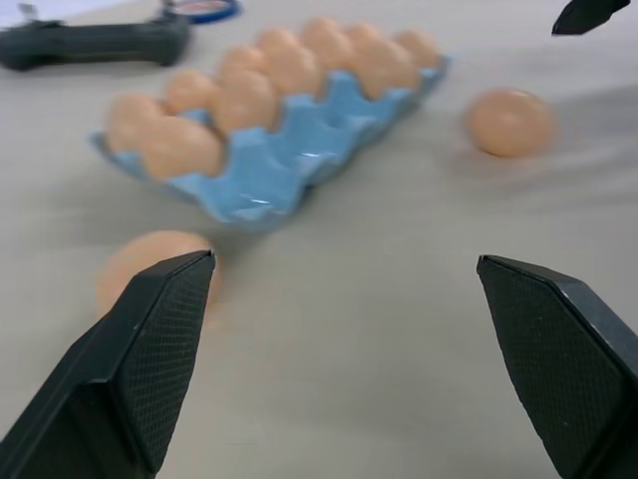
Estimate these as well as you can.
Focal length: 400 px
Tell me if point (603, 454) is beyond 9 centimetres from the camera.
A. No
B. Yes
A. No

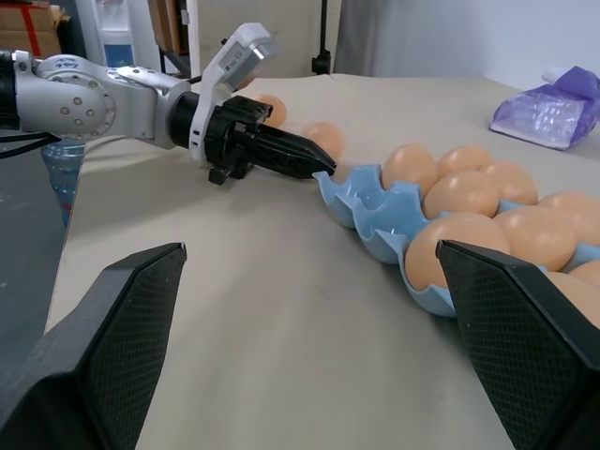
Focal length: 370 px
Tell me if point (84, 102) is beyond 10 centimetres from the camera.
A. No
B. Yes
B. Yes

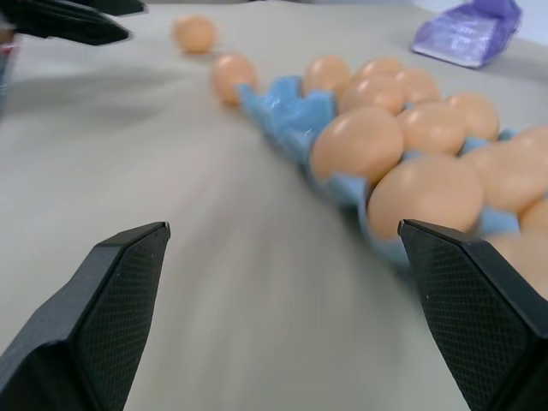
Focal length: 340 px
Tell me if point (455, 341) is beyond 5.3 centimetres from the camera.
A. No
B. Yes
B. Yes

